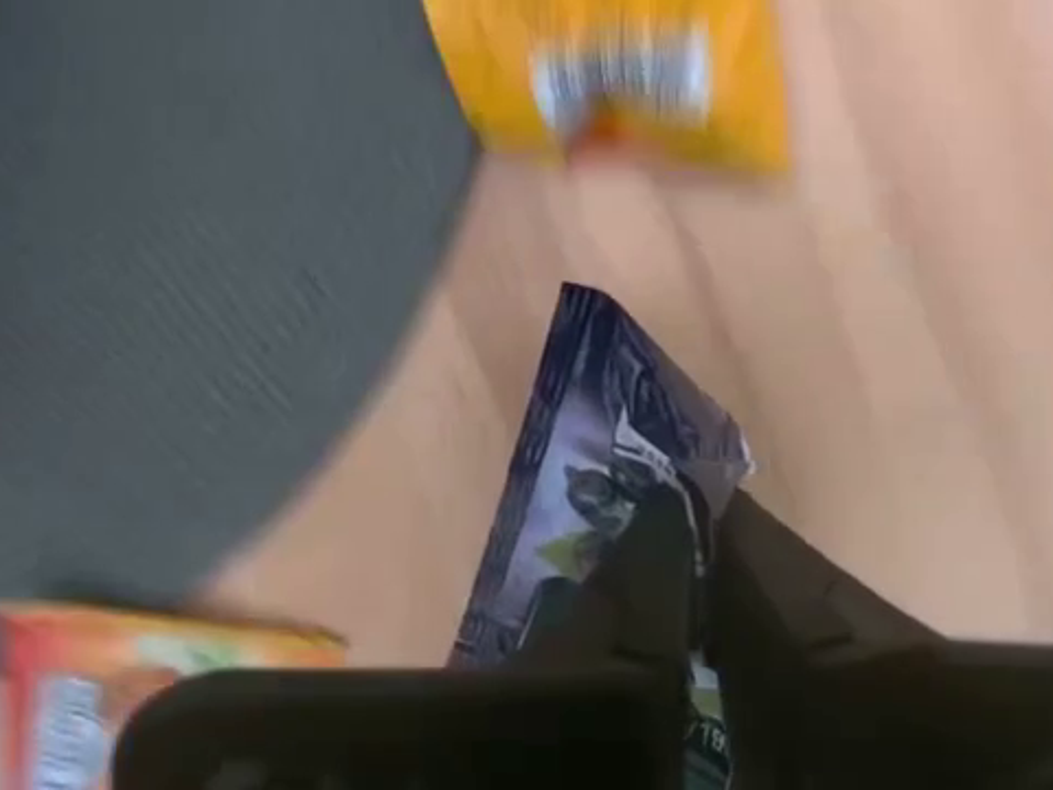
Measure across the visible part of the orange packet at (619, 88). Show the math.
Real size ~ 6.1 cm
Opposite edges: (455, 88), (784, 88)
Size in pixels = 784 - 455 = 329 px
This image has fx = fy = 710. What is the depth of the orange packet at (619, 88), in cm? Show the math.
Distance from the camera = focal length * real size / size in pixels = 710 * 6.1 / 329 = 13.2 cm
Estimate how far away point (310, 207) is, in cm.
14.8
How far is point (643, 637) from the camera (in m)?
0.062
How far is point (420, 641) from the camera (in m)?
0.161
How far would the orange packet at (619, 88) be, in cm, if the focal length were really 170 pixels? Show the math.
Distance from the camera = focal length * real size / size in pixels = 170 * 6.1 / 329 = 3.2 cm
